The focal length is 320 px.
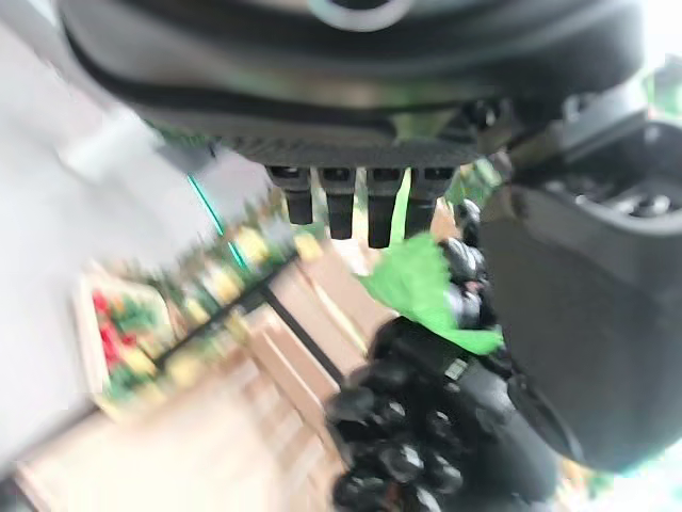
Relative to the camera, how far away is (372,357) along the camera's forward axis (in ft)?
0.839

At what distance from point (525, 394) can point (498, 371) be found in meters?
0.131

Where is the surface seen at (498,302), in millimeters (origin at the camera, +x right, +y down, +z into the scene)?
(36, 9, 82)

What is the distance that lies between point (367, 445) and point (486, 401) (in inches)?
3.39

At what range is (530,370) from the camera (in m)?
0.084

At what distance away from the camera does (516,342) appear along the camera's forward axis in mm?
83

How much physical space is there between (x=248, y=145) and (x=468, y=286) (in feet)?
0.624

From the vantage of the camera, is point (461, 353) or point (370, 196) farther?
point (461, 353)

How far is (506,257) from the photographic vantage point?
0.072 metres

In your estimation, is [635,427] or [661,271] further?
[635,427]

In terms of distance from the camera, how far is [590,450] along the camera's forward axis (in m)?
0.086

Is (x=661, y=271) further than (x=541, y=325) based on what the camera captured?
No

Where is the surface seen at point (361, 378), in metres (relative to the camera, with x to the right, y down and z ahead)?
(0.004, 0.085, 0.246)

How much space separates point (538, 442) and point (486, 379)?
0.042 metres

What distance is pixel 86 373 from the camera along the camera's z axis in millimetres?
938

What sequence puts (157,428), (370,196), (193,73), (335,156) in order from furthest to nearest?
(157,428) → (370,196) → (335,156) → (193,73)

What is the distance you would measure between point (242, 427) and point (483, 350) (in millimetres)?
593

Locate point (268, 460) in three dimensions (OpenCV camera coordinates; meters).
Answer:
(-0.171, 0.375, 0.627)

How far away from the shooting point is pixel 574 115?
0.052m

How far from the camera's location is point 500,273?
7.6cm

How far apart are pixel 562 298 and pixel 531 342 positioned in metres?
0.019

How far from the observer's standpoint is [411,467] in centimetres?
19.7

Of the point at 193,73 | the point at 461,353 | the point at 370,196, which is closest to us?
the point at 193,73
